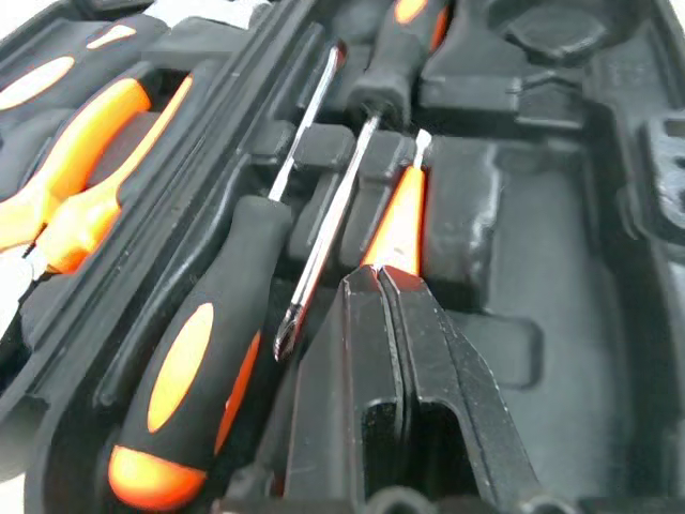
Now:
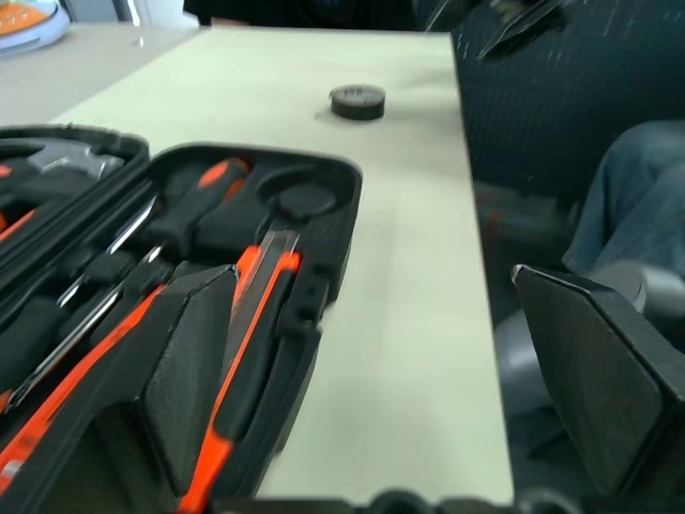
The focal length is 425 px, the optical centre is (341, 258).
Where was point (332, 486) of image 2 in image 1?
out of view
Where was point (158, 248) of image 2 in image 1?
[375, 117]
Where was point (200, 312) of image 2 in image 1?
on the gripper
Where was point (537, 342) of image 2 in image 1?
on the gripper
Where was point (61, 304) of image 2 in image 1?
[276, 202]
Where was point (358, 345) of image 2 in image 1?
out of view
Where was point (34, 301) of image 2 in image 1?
[245, 203]
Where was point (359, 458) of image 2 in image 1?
out of view
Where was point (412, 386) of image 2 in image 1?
out of view
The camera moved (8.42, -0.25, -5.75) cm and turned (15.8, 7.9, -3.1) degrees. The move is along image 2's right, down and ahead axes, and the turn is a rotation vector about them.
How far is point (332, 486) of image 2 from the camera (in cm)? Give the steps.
Match in image 1: out of view, so can't triangulate
Estimated depth ≈ 14.2 cm
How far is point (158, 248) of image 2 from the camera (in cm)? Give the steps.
Match in image 1: (375, 117)
Lens distortion: small
Corrected for the turn = (375, 117) rotated by (-15.8, -7.9, 3.1) degrees = (320, 240)
Parallax in x = 320 - 158 = 162 px
Pixels from centre = 320 - 341 = -21 px
Depth = (focal length · move right - pixels from centre · move ahead) / parallax = (425 · 8.42 - (-21) · (-5.75)) / 162 = (3578.5 - 120.75) / 162 = 3457.75 / 162 = 21.3 cm
